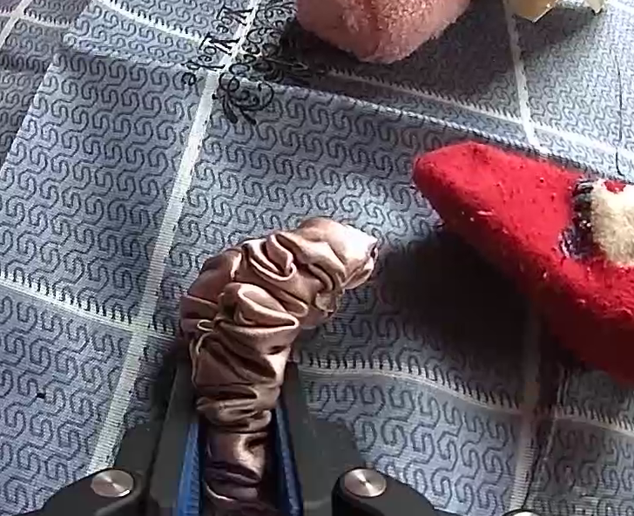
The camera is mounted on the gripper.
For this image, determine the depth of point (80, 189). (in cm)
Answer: Approx. 13.4 cm.
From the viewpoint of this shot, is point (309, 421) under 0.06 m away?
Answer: No.
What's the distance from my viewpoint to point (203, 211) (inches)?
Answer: Approx. 5.5 in.
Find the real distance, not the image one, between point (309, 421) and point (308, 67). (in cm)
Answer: Approx. 12.2 cm.
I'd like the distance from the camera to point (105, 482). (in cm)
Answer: Approx. 7.6 cm.
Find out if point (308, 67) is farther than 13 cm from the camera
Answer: Yes.
